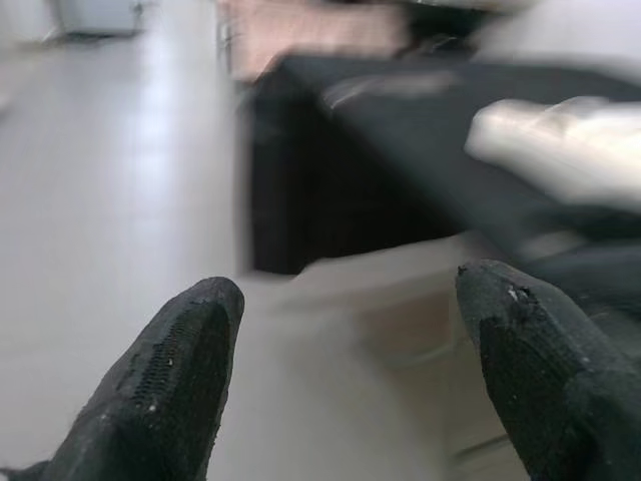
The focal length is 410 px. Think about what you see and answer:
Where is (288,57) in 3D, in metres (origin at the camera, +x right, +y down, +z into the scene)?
(-0.057, -0.283, 0.622)

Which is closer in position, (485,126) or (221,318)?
(221,318)

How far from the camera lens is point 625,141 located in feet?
1.092

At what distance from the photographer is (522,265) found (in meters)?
0.249

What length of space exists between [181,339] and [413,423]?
878 millimetres

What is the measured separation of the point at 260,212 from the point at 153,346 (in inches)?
28.78

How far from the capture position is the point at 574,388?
6.1 cm

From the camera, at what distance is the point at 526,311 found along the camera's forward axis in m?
0.073

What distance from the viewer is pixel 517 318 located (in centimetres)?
7.4

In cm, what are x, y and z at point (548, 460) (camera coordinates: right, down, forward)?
(3.6, 3.6, 6.7)

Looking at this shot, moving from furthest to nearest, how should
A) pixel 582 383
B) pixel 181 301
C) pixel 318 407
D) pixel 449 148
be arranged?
pixel 318 407 > pixel 449 148 > pixel 181 301 > pixel 582 383

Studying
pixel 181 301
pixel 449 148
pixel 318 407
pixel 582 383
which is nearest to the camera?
pixel 582 383

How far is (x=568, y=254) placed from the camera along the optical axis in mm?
248

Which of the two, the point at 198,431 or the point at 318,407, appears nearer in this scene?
the point at 198,431

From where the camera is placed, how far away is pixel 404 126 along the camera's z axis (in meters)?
0.406

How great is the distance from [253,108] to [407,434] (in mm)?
692

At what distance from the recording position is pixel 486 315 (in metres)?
0.084

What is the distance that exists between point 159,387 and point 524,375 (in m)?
0.061

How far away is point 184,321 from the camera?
0.076 m

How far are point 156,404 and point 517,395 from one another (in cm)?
6.1

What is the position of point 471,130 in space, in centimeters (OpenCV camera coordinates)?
(14.5, -11.1, 40.6)

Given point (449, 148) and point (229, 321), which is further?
point (449, 148)
